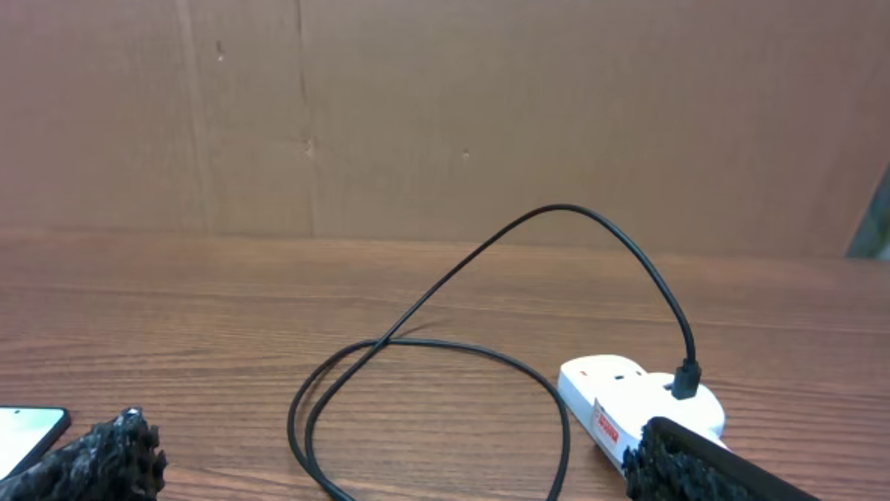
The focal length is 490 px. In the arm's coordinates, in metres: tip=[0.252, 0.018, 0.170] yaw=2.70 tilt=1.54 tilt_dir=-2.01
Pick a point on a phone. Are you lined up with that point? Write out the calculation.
Phone: at (0, 436)
Where the gripper would land if lowered straight down: below the picture
Error right in the picture ≈ -0.270 m
Error up in the picture ≈ 0.166 m
Picture right, in the arm's axes = (cos(yaw), sin(yaw)) = (cos(2.70), sin(2.70)) = (-0.904, 0.427)
Picture up, in the arm's axes = (-sin(yaw), cos(yaw)) = (-0.427, -0.904)
Move = error right * picture right + error up * picture up = -0.270 * (-0.904, 0.427) + 0.166 * (-0.427, -0.904) = (0.173, -0.265) m
New position = tip + move = (0.252, 0.018) + (0.173, -0.265) = (0.425, -0.247) m
Length of the move = sqrt(0.173^2 + (-0.265)^2) = 0.316 m
Lined up (within 0.02 m)? 0.316 >= 0.02, so no
